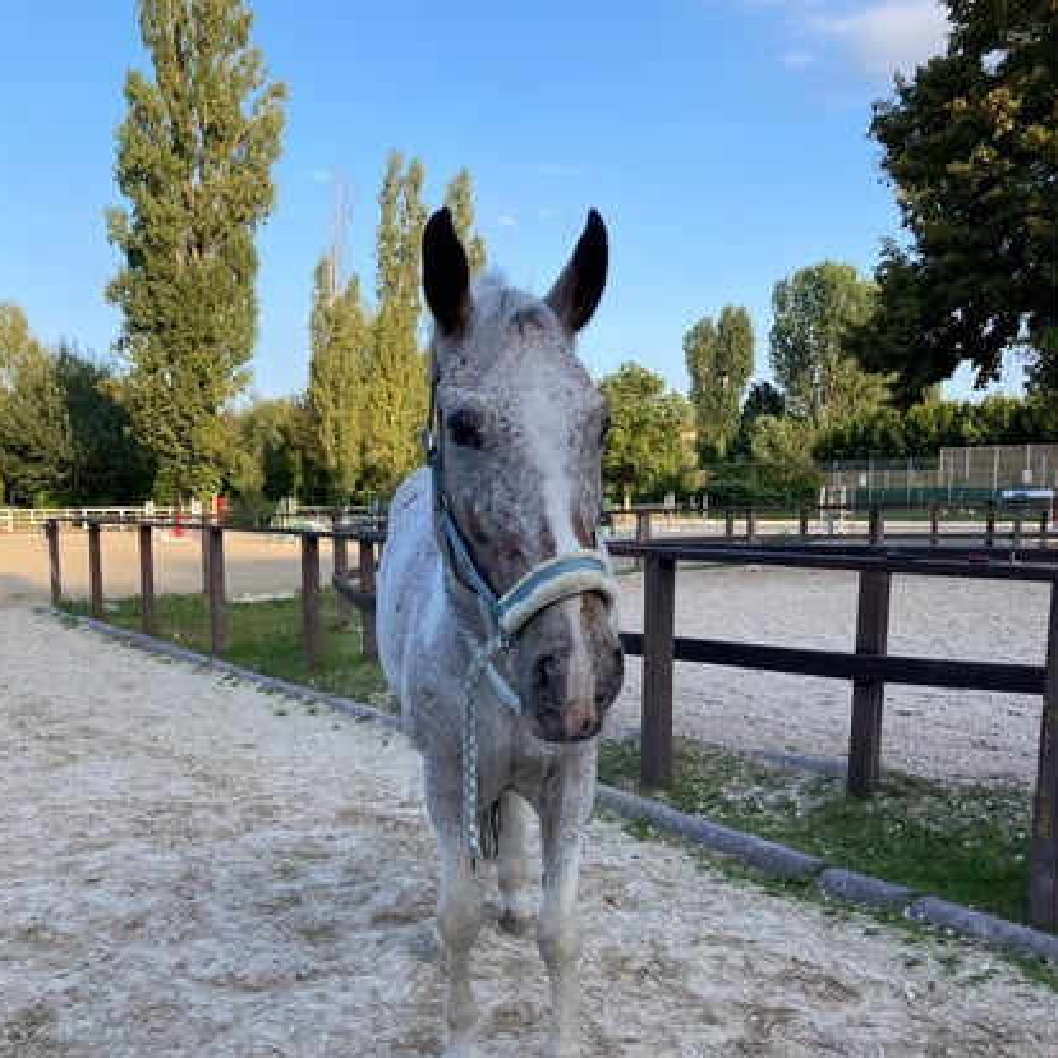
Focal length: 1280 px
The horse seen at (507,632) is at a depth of 7.7 ft.
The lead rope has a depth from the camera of 8.0 ft.
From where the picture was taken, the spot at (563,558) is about 7.5 ft away.
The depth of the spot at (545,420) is 7.7 ft.
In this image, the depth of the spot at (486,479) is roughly 7.8 ft.
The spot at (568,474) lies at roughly 7.7 ft from the camera.
